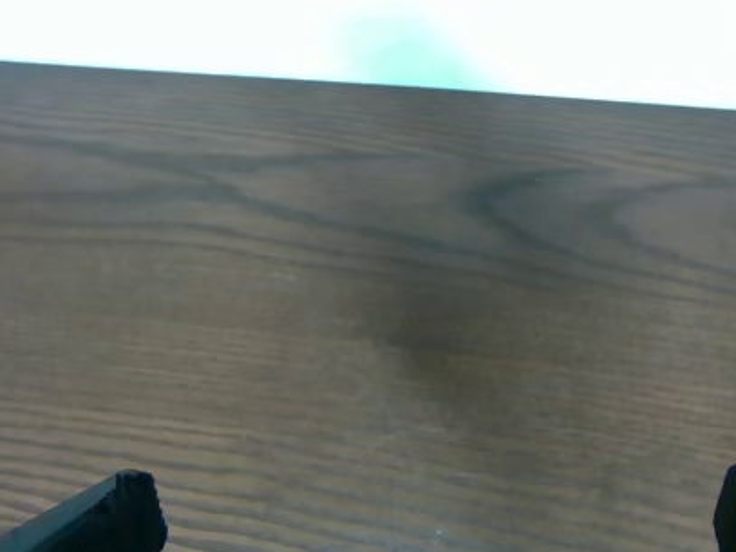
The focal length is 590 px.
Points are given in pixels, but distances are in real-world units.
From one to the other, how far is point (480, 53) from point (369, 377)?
0.242 meters

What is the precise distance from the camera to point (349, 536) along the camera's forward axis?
0.326 m

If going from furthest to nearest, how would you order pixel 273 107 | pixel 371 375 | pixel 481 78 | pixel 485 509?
pixel 273 107 > pixel 481 78 > pixel 371 375 > pixel 485 509

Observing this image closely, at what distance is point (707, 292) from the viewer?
0.361 m

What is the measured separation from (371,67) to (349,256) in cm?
15.4

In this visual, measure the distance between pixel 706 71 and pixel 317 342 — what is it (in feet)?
1.071

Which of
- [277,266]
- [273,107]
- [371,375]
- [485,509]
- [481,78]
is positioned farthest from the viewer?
[273,107]

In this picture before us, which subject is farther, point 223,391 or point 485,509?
point 223,391

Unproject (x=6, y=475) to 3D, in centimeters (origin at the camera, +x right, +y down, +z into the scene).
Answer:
(-21.6, 12.0, 36.8)

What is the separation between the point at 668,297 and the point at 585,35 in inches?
7.25

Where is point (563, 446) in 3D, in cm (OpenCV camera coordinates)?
(11.4, 10.0, 33.2)

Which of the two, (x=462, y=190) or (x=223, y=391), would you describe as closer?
(x=223, y=391)

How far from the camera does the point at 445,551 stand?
31.6 centimetres

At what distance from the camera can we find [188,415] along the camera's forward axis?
370 millimetres

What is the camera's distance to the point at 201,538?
1.105ft

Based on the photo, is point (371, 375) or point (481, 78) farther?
point (481, 78)

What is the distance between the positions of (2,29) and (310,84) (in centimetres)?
24.8

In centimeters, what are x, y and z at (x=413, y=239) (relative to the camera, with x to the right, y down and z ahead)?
(3.2, -2.5, 40.4)

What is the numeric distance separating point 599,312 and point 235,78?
33.5 centimetres

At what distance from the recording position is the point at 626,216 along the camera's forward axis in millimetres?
391

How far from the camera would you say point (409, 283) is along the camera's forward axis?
39.0 centimetres

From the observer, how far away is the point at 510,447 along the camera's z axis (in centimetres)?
33.6

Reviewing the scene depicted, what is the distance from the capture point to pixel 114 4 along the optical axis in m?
0.448
